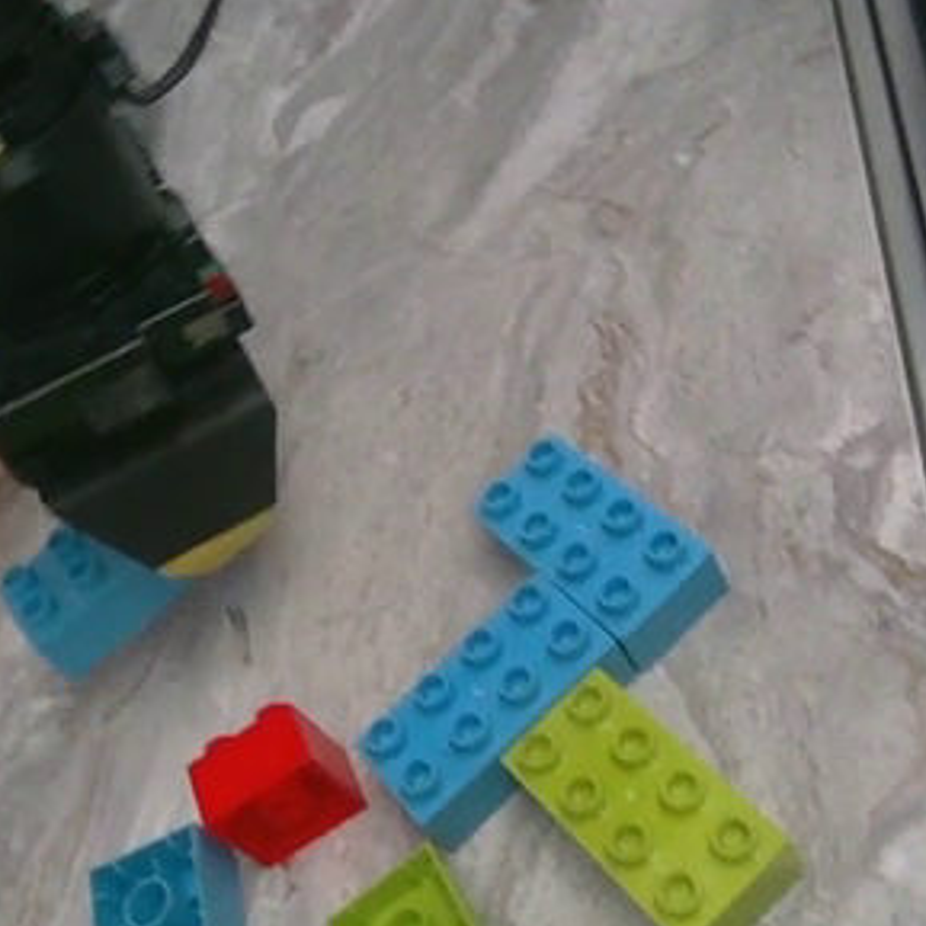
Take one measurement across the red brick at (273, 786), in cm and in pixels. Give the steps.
Real span ≈ 3.4 cm
Opposite edges: (238, 731), (309, 841)
Apparent span = √((309 - 238)² + (841 - 731)²) = 131 px
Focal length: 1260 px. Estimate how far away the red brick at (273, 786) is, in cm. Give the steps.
Depth = focal length × real span / apparent span = 1260 × 3.4 / 131 = 32.7 cm
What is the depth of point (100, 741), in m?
0.372
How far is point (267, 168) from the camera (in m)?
0.501
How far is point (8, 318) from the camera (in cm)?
27.5
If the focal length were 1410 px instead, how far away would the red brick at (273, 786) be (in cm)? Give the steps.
Depth = focal length × real span / apparent span = 1410 × 3.4 / 131 = 36.6 cm
